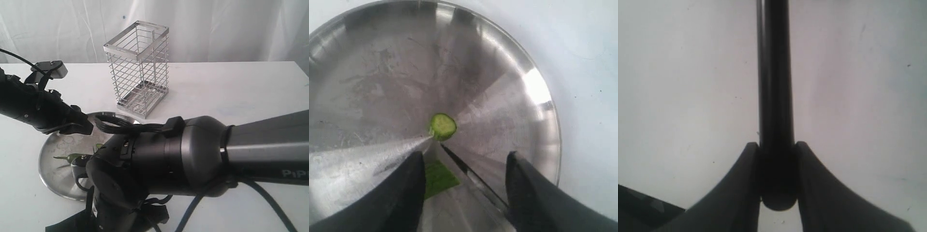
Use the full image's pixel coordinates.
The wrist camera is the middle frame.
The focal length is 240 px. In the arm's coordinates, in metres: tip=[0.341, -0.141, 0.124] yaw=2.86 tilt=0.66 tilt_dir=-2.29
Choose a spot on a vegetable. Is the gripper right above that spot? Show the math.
Vegetable: pixel (442, 126)
Going straight down, the gripper lands at: (431, 165)
Error right in the picture ≈ 0.007 m
Error up in the picture ≈ 0.032 m
Picture right, in the arm's axes = (cos(yaw), sin(yaw)) = (cos(2.86), sin(2.86)) = (-0.961, 0.278)
Picture up, in the arm's axes = (-sin(yaw), cos(yaw)) = (-0.278, -0.961)
Move = error right × picture right + error up × picture up = 0.007 × (-0.961, 0.278) + 0.032 × (-0.278, -0.961) = (-0.016, -0.029) m
Target = tip + move = (0.341, -0.141) + (-0.016, -0.029) = (0.325, -0.170) m
Length of the move = √((-0.016)² + (-0.029)²) = 0.033 m
Lined up (within 0.02 m)? 0.033 ≥ 0.02, so no
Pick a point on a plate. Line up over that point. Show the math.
Plate: pixel (366, 73)
Going straight down, the gripper lands at: (431, 165)
Error right in the picture ≈ -0.059 m
Error up in the picture ≈ 0.080 m
Picture right, in the arm's axes = (cos(yaw), sin(yaw)) = (cos(2.86), sin(2.86)) = (-0.961, 0.278)
Picture up, in the arm's axes = (-sin(yaw), cos(yaw)) = (-0.278, -0.961)
Move = error right × picture right + error up × picture up = -0.059 × (-0.961, 0.278) + 0.080 × (-0.278, -0.961) = (0.034, -0.093) m
Target = tip + move = (0.341, -0.141) + (0.034, -0.093) = (0.375, -0.234) m
Length of the move = √(0.034² + (-0.093)²) = 0.099 m
Lined up to begin with (within 0.02 m)? 0.099 ≥ 0.02, so no
